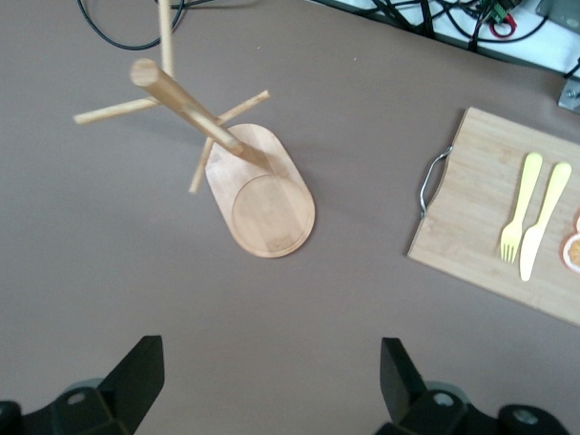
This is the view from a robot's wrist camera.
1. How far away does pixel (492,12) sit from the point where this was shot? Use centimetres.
approx. 55.2 centimetres
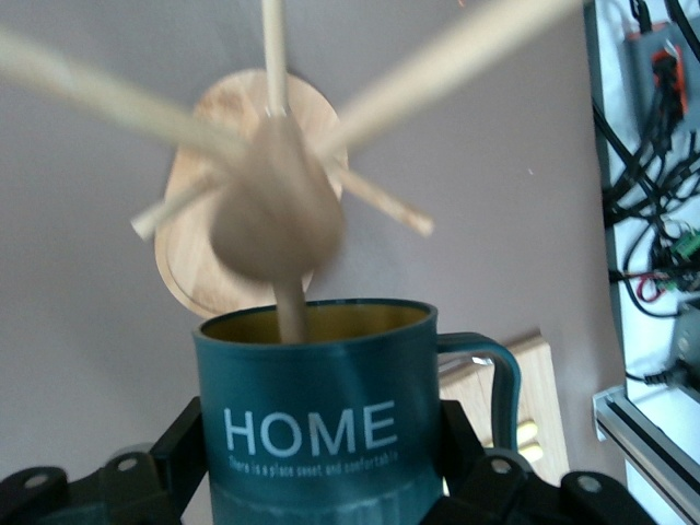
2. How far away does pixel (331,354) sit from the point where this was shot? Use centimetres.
approx. 10.1 centimetres
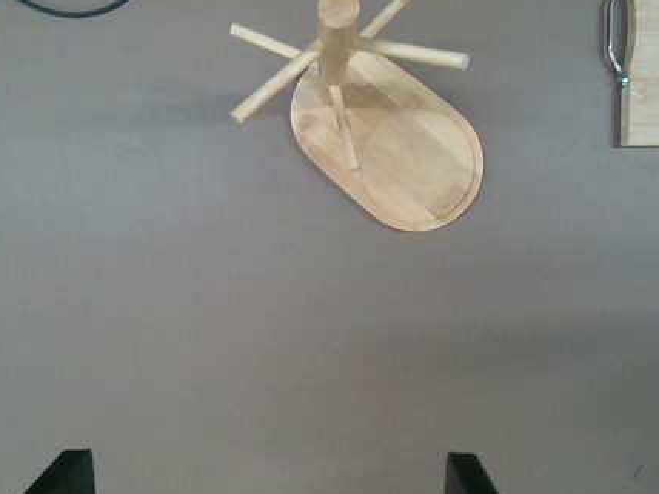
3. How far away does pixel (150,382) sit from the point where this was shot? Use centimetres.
approx. 65.0 centimetres
